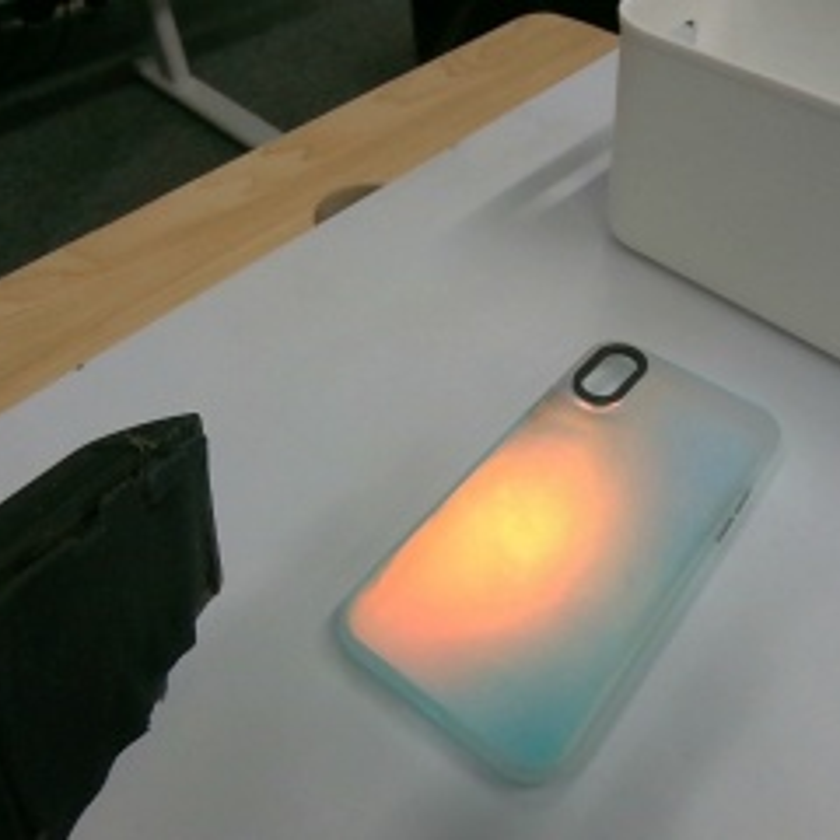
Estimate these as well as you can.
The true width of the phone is 3.0 inches.
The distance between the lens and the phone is 8.5 inches.
